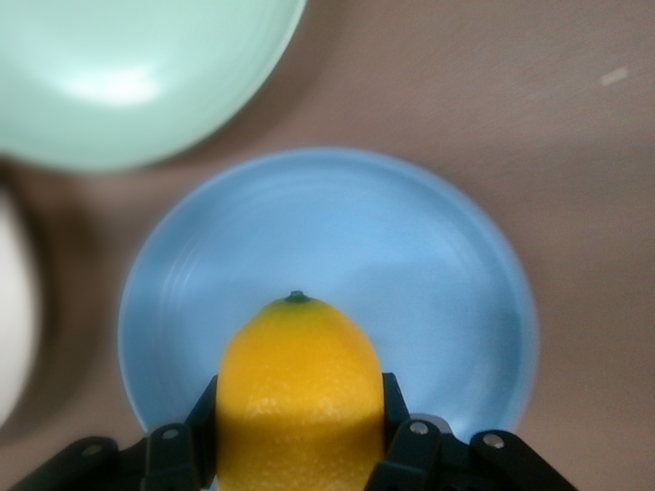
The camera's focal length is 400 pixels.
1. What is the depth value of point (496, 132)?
~18 centimetres
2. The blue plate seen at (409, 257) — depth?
~19 centimetres
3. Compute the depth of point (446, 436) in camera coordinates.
~12 centimetres
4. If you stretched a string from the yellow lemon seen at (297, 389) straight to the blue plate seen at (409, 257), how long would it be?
~10 centimetres
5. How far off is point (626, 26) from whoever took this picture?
~17 centimetres
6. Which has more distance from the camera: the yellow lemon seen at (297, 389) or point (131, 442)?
point (131, 442)
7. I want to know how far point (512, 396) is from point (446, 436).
~9 centimetres
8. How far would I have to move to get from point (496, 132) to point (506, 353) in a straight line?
~11 centimetres
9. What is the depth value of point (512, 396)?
~19 centimetres
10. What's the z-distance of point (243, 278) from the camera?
~19 centimetres
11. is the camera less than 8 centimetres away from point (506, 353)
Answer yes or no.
no
